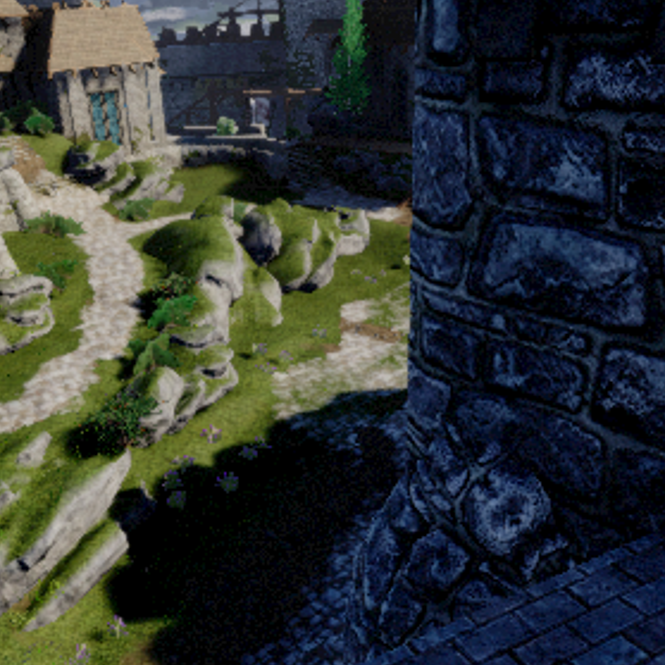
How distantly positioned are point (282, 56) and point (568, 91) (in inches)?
2840

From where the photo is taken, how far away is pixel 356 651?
251 inches

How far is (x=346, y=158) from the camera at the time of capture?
4885 cm

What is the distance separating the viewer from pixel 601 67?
416 centimetres

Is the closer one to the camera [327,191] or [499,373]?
[499,373]

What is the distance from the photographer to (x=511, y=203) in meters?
4.78

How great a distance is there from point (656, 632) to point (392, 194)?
4264 cm

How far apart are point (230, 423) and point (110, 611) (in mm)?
8652

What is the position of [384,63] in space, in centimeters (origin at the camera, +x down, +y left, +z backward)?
(-1845, -343, -5350)

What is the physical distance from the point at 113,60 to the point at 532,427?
46.7 meters

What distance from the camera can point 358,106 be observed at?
185ft

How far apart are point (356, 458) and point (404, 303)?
42.4 feet

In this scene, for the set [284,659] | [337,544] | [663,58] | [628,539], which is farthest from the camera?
[337,544]

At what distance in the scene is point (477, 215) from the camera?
4.97 metres

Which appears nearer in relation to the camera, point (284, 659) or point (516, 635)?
point (516, 635)

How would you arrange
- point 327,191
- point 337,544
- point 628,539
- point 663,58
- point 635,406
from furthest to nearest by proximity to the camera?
1. point 327,191
2. point 337,544
3. point 628,539
4. point 635,406
5. point 663,58

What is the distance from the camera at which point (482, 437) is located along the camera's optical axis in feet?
18.1

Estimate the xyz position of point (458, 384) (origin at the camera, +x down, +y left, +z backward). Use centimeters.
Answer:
(38, -89, -552)

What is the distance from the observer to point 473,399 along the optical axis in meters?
5.46

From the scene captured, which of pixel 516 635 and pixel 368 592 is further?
pixel 368 592

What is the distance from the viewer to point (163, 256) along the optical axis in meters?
34.0

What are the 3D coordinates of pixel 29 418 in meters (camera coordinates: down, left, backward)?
(2.63, 9.22, -22.48)

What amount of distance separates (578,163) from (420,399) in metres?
2.19
